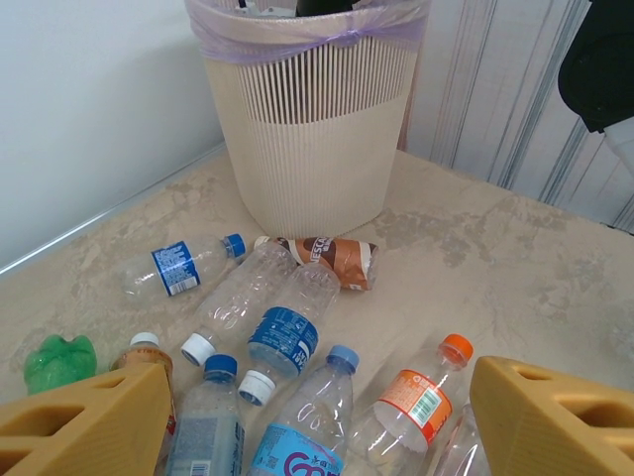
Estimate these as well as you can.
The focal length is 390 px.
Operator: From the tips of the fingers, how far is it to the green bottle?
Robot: 37.4 centimeters
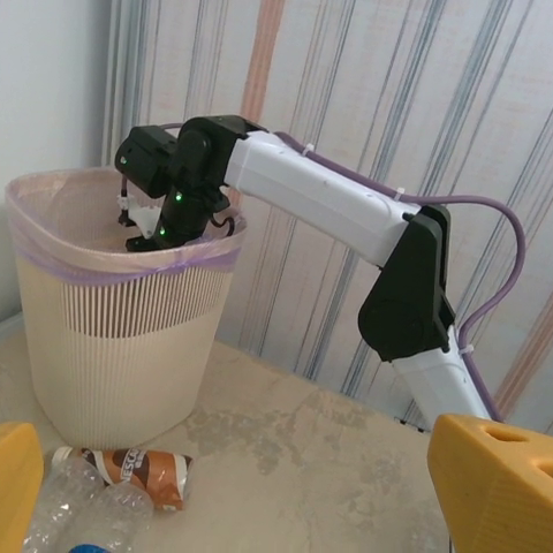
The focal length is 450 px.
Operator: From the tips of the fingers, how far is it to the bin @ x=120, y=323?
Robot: 38.4 centimeters
